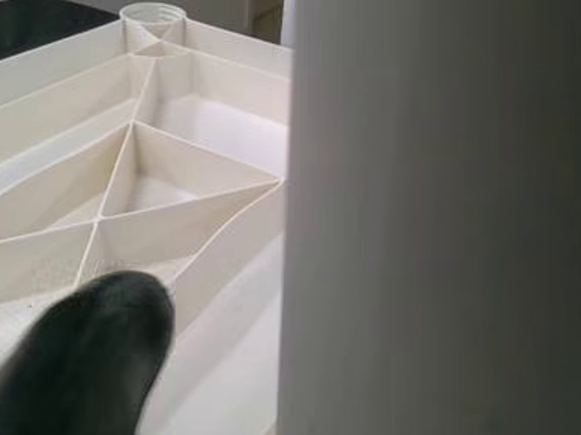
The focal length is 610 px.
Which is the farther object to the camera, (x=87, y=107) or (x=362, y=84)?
(x=87, y=107)

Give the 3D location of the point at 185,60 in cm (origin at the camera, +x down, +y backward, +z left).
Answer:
(-10.3, -39.7, 6.9)

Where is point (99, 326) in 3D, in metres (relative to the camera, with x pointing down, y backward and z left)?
(0.015, -0.081, 0.026)

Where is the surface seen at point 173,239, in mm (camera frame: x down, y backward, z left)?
(10, -271, 52)

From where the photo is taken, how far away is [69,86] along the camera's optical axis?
0.361m

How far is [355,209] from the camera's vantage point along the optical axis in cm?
5.7

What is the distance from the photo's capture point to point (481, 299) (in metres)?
0.054

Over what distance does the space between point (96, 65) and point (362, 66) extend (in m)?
0.364

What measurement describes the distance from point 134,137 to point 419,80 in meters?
0.297

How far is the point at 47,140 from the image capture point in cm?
32.7

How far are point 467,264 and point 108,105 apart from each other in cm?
34.0

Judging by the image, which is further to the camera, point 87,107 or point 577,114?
point 87,107

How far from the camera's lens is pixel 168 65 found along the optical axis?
0.392 m

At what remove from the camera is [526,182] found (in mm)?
50

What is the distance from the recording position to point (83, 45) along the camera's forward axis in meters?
0.390

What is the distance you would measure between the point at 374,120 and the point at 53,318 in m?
0.057

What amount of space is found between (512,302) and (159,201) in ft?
0.891

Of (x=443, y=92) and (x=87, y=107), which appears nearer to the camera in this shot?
(x=443, y=92)

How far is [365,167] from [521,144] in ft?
0.044

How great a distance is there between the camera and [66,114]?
34.4cm

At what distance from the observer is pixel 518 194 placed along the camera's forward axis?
5.0cm
